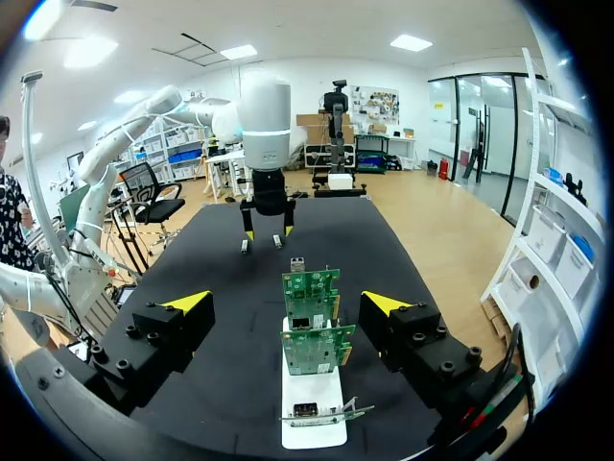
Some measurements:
What's the camera's distance to the cards seen at (x=316, y=351) (centimeters)? A rough figure will do. 17 centimeters.
Pick the nearer of the surface at (x=435, y=304) and the surface at (x=403, y=129). The surface at (x=435, y=304).
how about the surface at (x=271, y=84), is it farther than 50 centimeters from the camera
Answer yes or no. No.
